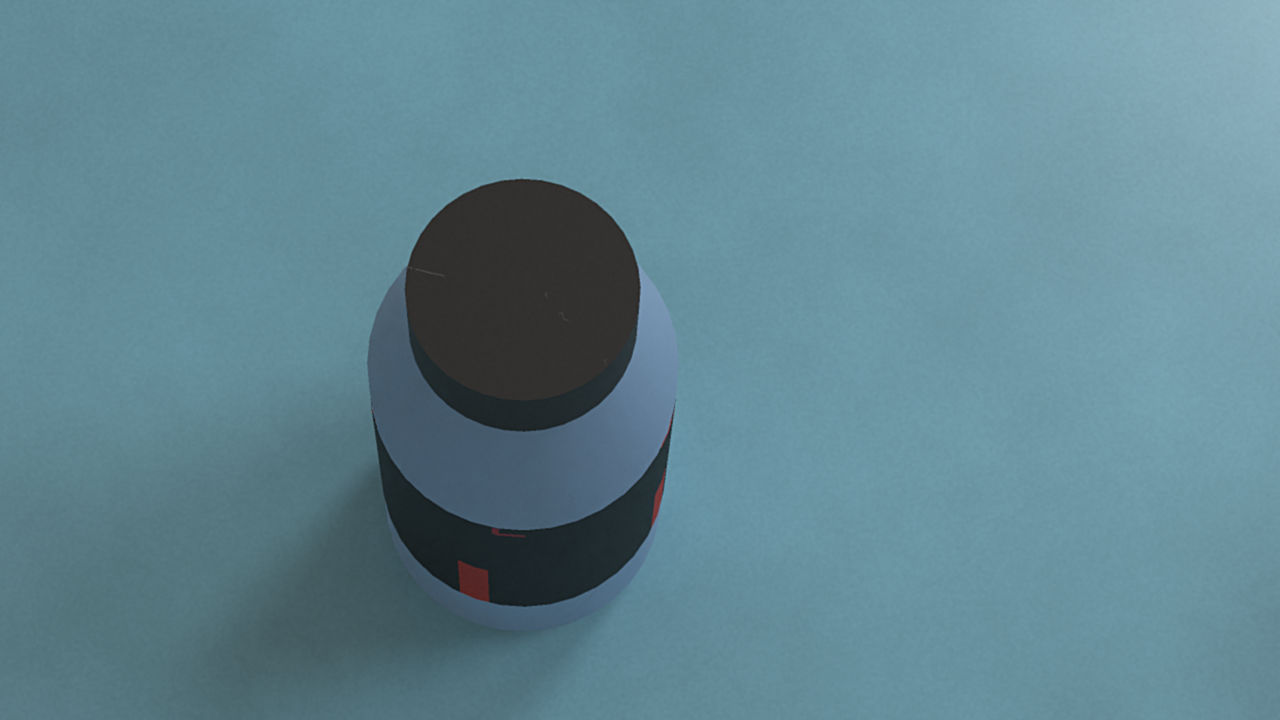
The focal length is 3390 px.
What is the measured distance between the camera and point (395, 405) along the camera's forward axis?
450 mm

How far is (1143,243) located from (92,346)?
0.166 meters

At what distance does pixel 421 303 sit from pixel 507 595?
0.250ft

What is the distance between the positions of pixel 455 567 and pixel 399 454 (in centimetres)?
3.7

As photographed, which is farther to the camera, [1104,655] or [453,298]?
[1104,655]

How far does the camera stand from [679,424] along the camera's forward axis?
0.524 meters

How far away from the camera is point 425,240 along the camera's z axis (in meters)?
0.433

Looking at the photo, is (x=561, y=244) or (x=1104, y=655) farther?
(x=1104, y=655)

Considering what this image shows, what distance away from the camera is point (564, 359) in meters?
0.428

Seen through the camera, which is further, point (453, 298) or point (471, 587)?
point (471, 587)

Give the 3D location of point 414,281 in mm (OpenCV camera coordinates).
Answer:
(-29, -10, 431)

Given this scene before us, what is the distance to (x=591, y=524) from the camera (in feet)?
1.529

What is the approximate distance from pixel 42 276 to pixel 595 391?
0.131 meters

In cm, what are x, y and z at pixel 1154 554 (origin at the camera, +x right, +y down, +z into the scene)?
(7.9, 3.0, 52.0)

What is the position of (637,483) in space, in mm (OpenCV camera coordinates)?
(0, 17, 464)

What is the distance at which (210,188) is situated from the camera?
0.535 metres

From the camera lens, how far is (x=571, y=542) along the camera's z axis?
0.470 metres

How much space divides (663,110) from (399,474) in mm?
102

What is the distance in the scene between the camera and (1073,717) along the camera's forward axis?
0.511 meters

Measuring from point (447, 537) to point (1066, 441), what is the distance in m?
0.107

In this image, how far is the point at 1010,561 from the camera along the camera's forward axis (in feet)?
1.703
